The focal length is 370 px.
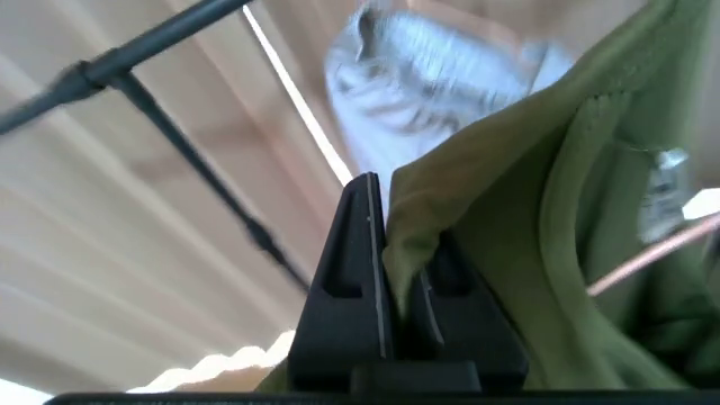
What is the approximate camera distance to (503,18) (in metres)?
0.665

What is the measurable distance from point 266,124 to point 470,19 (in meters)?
0.467

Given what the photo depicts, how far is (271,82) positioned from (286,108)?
0.206 feet

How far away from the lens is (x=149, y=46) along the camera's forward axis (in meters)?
0.339

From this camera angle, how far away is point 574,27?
2.223 ft

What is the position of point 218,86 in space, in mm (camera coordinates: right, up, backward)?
(-285, 244, -757)

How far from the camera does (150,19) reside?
661mm

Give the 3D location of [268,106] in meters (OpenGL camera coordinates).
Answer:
(-0.191, 0.212, -0.794)

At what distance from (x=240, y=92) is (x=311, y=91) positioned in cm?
14.9

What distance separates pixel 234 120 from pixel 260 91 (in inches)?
3.79

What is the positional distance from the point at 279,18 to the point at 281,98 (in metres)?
0.162

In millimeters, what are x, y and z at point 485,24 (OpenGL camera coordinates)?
(238, 333, -674)

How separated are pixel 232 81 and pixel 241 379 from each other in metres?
1.229

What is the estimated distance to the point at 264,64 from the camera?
0.731 meters

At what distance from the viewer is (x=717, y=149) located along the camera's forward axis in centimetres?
82.9

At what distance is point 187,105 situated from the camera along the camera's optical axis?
776 mm

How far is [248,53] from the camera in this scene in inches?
28.12

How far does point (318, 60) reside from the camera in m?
0.719
